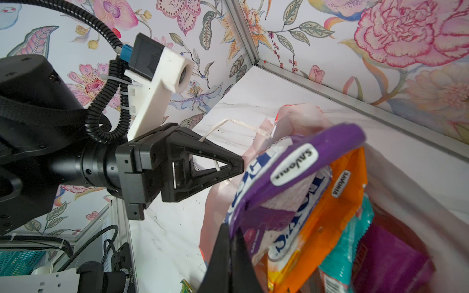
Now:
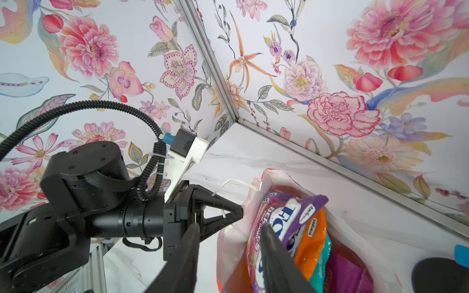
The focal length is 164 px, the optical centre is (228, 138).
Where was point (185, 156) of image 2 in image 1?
[150, 79]
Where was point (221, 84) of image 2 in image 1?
[236, 11]
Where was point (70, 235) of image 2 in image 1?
[13, 181]
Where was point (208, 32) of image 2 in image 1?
out of view
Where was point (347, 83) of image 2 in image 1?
out of view
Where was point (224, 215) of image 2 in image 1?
[218, 168]
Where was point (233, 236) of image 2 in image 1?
[229, 195]
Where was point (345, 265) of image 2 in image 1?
[392, 243]
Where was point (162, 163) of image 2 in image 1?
[125, 93]
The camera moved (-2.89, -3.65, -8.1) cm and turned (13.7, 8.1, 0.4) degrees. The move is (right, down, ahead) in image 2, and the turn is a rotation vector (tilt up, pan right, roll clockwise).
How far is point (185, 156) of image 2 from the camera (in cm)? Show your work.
Match in image 1: (150, 79)
Lens distortion: small
Corrected for the turn = (150, 79) rotated by (-13.7, -8.1, -0.4) degrees = (125, 118)
Shift in x = 125 - 185 = -60 px
Pixels from centre = 125 - 228 = -103 px
Depth = (focal length * move right - pixels from centre * move ahead) / shift = (164 * (-2.89) - (-103) * (-8.1)) / (-60) = (-473.96 - 834.3) / (-60) = -1308.26 / (-60) = 21.8 cm
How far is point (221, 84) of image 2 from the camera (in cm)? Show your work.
Match in image 1: (236, 11)
Lens distortion: small, but non-square pixels can throw off triangulation
Estimated depth ≈ 68.8 cm
